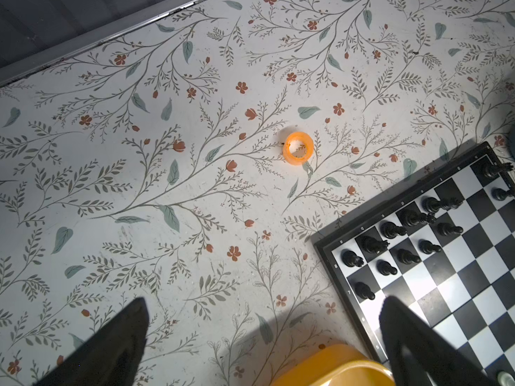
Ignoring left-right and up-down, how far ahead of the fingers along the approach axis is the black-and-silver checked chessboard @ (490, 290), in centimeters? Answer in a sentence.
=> The axial distance from the jaws to the black-and-silver checked chessboard @ (490, 290) is 13.8 centimeters.
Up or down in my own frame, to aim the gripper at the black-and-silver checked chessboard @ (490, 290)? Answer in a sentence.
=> In the gripper's own frame, pointing straight at the black-and-silver checked chessboard @ (490, 290) requires the gripper to move down.
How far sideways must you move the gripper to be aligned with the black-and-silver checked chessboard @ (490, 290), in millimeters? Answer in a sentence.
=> The sideways correction needed to align the end effector with the black-and-silver checked chessboard @ (490, 290) is 283 millimeters right.
